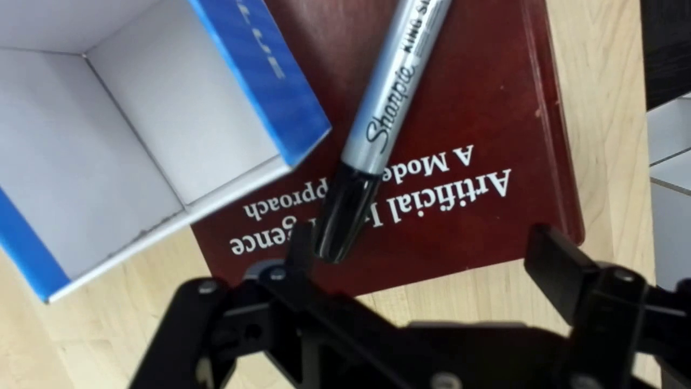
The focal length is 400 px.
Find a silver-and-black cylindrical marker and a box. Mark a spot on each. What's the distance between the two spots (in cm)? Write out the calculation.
Silver-and-black cylindrical marker: at (378, 106), depth ~ 16.8 cm
Box: at (162, 111), depth ~ 20.0 cm
Gap across the image ~ 10.7 cm
Depth gap = 20.0 - 16.8 = 3.2 cm
Total distance = sqrt(gap across the image**2 + depth gap**2) = sqrt(10.7**2 + 3.2**2) = 11.2 cm
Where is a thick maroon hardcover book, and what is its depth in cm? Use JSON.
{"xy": [478, 176], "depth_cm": 19.2}
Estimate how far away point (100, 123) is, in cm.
18.0
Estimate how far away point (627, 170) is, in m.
0.23
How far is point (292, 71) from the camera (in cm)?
16.7
